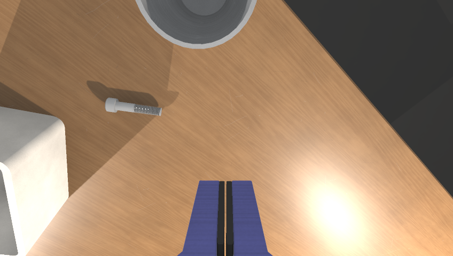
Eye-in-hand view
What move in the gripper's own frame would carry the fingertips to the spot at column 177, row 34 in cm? 3.2 to the left / 6.2 up / 8.9 forward
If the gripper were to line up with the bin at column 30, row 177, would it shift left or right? left
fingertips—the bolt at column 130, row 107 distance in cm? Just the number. 20.1
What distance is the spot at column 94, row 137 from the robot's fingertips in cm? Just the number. 25.0
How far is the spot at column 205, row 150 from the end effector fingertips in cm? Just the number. 20.7
